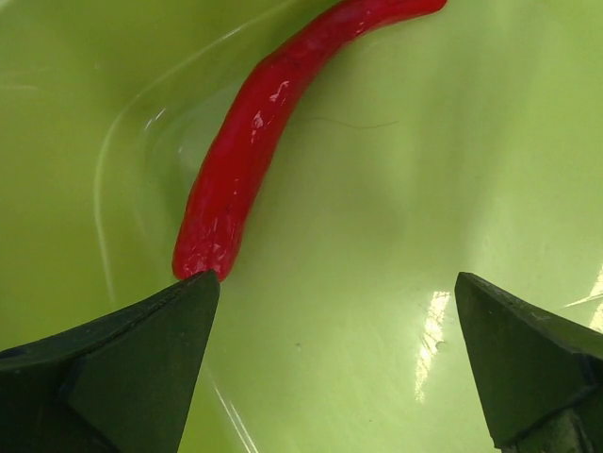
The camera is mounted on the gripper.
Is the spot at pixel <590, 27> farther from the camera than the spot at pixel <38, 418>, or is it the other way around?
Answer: The spot at pixel <590, 27>.
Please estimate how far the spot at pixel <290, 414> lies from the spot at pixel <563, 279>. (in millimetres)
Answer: 148 mm.
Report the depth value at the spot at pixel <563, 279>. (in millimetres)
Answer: 170 mm.
